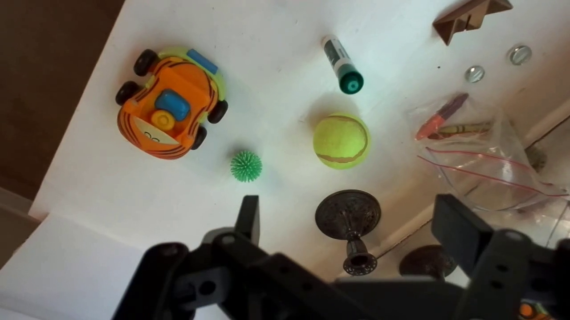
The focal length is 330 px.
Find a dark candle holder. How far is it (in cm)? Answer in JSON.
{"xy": [349, 226], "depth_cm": 44.1}
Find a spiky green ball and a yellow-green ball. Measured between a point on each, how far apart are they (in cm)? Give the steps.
Spiky green ball: at (246, 166), depth ≈ 38.5 cm
Yellow-green ball: at (341, 140), depth ≈ 33.0 cm
Gap in the image plane ≈ 10.7 cm
Depth gap = 38.5 - 33.0 = 5.5 cm
Straight-line distance = √(gap in the image plane² + depth gap²) = √(10.7² + 5.5²) = 12.0 cm
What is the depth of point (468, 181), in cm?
32.8
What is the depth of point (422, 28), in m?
0.33
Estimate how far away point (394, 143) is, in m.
0.40
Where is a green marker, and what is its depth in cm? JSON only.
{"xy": [341, 65], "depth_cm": 25.2}
